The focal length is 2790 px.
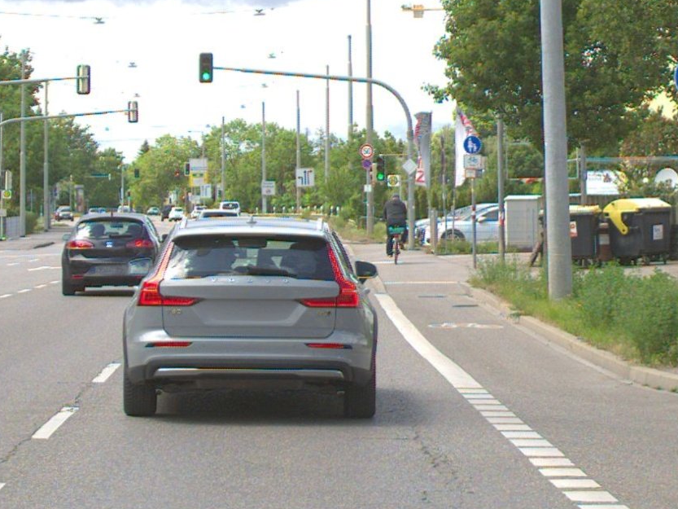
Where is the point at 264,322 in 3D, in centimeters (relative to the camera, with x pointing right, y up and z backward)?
(-51, -46, -1913)

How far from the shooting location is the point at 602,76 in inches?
1891

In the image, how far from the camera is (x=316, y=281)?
1914cm

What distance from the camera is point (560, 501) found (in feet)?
47.4

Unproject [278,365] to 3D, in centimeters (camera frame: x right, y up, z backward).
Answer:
(-41, -75, -1902)

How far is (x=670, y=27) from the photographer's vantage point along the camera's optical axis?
2870 cm

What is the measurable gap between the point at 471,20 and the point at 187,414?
30729mm

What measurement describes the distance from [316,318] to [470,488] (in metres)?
4.11

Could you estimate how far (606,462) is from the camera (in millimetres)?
16808

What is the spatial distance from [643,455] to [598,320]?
15400mm

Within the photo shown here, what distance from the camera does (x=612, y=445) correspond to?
1800cm

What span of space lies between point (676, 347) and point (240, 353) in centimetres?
807

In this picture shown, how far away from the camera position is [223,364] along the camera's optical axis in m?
19.2

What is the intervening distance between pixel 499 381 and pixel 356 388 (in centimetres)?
526

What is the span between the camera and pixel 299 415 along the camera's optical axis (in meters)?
20.2

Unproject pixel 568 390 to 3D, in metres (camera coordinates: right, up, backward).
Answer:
(1.95, -1.15, -23.71)

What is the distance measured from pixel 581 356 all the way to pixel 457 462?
474 inches

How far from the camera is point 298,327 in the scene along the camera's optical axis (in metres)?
19.2
